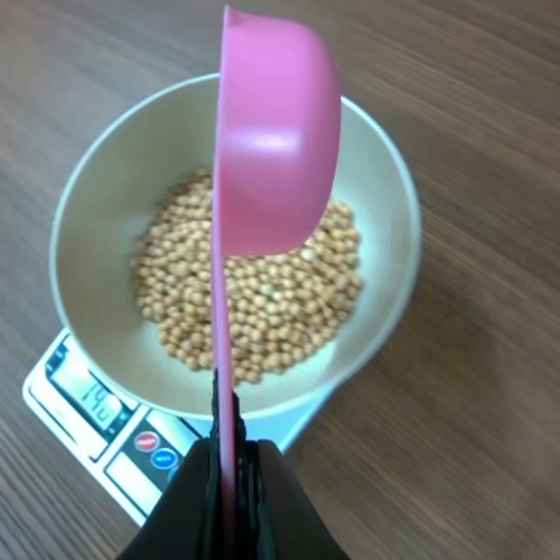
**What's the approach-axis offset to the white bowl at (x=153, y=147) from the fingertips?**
20.8cm in the pointing direction.

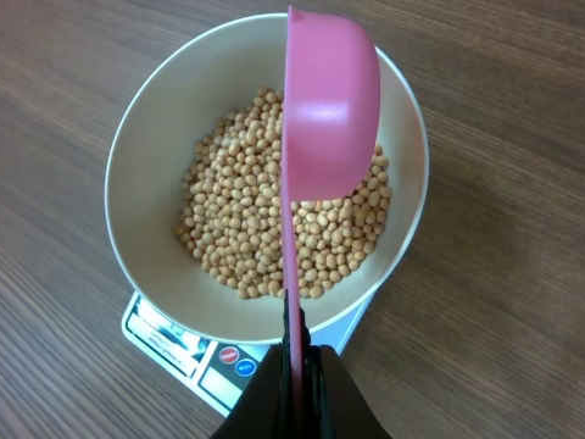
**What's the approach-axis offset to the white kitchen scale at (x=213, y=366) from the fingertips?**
13.0cm in the pointing direction.

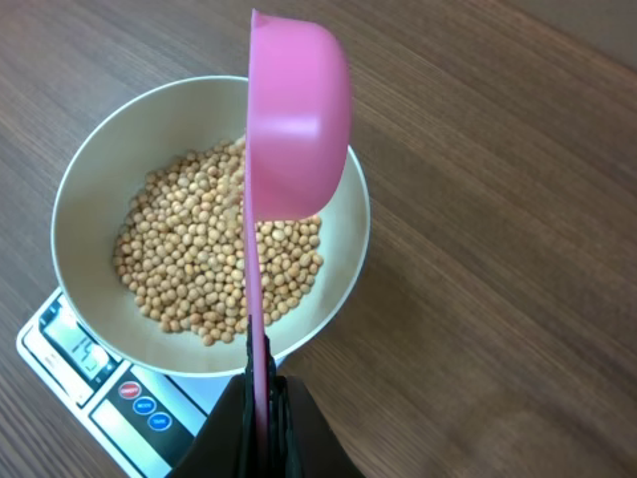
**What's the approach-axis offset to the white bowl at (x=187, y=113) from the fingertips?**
20.6cm in the pointing direction.

